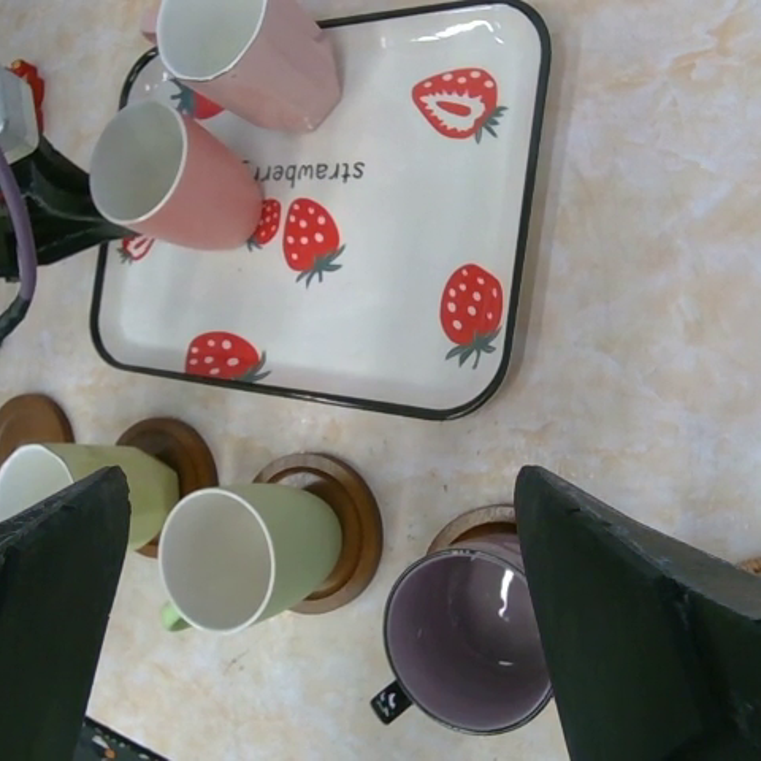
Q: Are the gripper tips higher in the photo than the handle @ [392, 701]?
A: Yes.
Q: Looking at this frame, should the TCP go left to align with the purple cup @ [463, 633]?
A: No
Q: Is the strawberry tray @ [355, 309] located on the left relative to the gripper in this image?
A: No
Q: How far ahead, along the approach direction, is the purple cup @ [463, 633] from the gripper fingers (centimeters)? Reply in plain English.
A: Approx. 7.0 centimetres.
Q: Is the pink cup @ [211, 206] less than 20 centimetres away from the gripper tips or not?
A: No
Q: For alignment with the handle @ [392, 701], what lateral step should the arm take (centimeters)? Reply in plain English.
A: Estimate: 3.2 centimetres right.
